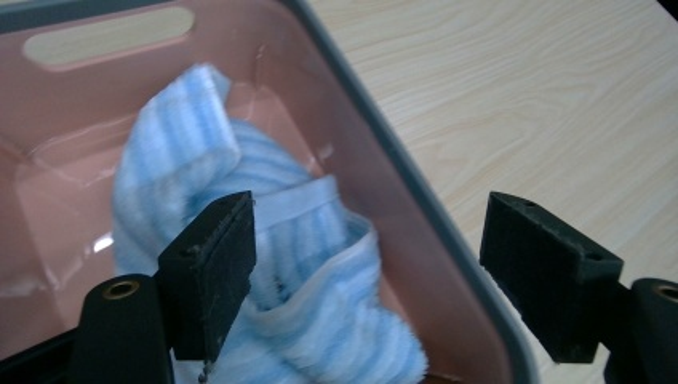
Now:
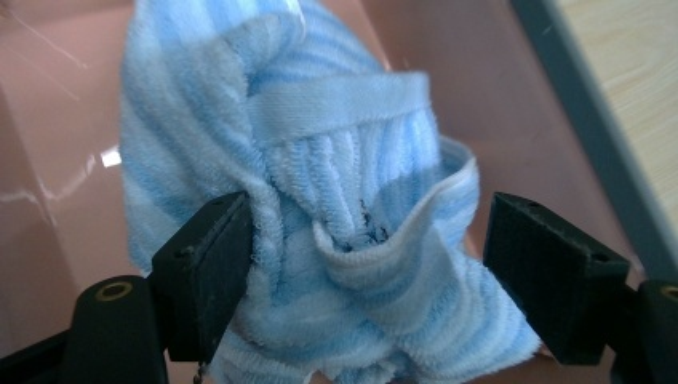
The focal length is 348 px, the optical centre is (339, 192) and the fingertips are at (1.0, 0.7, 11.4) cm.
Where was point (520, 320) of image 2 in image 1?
[410, 349]
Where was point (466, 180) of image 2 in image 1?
[359, 251]
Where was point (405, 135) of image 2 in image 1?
[313, 224]
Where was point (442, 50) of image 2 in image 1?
[345, 155]
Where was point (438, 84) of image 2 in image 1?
[348, 177]
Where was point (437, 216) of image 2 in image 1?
[336, 280]
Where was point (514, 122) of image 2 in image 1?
[391, 204]
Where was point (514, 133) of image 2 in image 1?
[393, 211]
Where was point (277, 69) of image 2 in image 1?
[215, 188]
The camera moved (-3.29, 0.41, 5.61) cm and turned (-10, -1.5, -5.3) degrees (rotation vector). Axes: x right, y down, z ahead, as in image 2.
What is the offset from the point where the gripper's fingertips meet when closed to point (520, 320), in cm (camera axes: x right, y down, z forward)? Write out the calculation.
Same point in image 1: (410, 349)
Lens distortion: small
With the camera's turn undone = (410, 349) rotated by (10, 1.5, 5.3) degrees = (404, 287)
Shift in x = 404 − 520 = -116 px
Pixels from centre = 404 − 339 = 65 px
Depth = (focal length × move right − pixels from centre × move ahead) ÷ shift = (348 × (-3.29) − 65 × 5.61) ÷ (-116) = (-1144.92 − 364.65) ÷ (-116) = -1509.57 ÷ (-116) = 13.0 cm
Right of the camera = (x − centre x) × depth ÷ focal length = (520 − 339) × 13.0 ÷ 348 = 6.8 cm
Down from the camera = (y − centre y) × depth ÷ focal length = (320 − 192) × 13.0 ÷ 348 = 4.8 cm
Offset = (right, down, depth) − fingertips = (6.8, 4.8, 13.0) − (1.0, 0.7, 11.4) = (5.8, 4.1, 1.6) cm
Between the fingers? no
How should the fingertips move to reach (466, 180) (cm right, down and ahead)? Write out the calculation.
Same point in image 1: (359, 251)
Lens distortion: small
With the camera's turn undone = (359, 251) rotated by (10, 1.5, 5.3) degrees = (365, 192)
Shift in x = 365 − 466 = -101 px
Pixels from centre = 365 − 339 = 26 px
Depth = (focal length × move right − pixels from centre × move ahead) ÷ shift = (348 × (-3.29) − 26 × 5.61) ÷ (-101) = (-1144.92 − 145.86) ÷ (-101) = -1290.78 ÷ (-101) = 12.8 cm
Right of the camera = (x − centre x) × depth ÷ focal length = (466 − 339) × 12.8 ÷ 348 = 4.7 cm
Down from the camera = (y − centre y) × depth ÷ focal length = (180 − 192) × 12.8 ÷ 348 = -0.4 cm
Offset = (right, down, depth) − fingertips = (4.7, -0.4, 12.8) − (1.0, 0.7, 11.4) = (3.7, -1.1, 1.4) cm
Between the fingers? no
